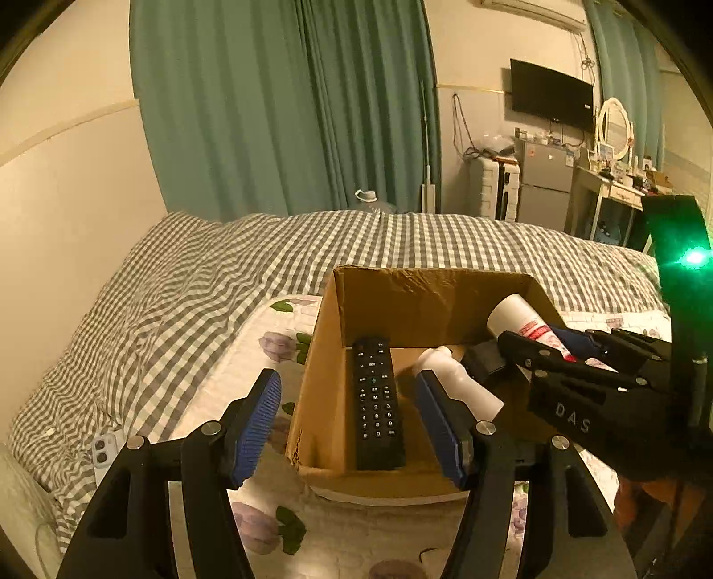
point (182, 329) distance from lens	26.7 centimeters
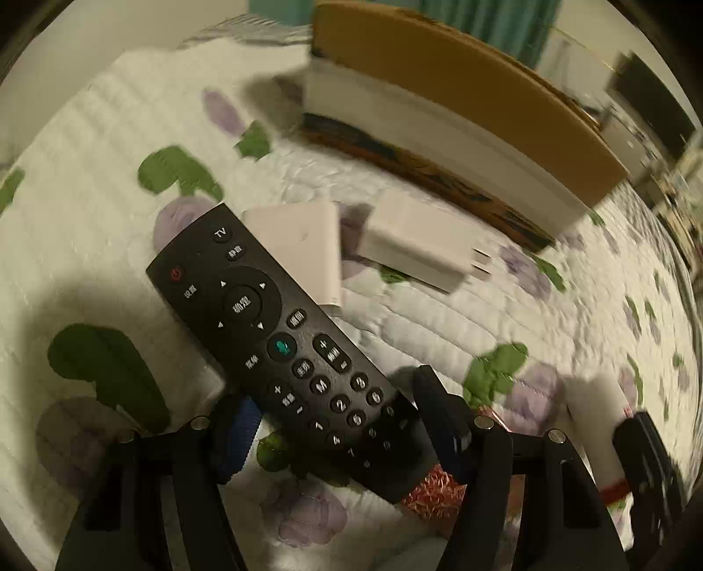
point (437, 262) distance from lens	11.9 centimeters
